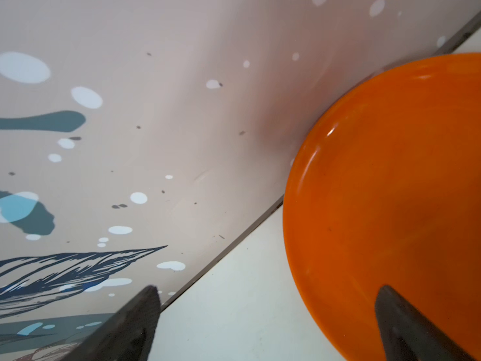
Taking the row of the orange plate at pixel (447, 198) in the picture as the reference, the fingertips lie below it.
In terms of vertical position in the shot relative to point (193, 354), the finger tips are further up.
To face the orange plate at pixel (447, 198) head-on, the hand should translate 8.9 cm to the right and 2.8 cm up.
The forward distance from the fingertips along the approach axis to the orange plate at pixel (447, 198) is 2.8 cm.
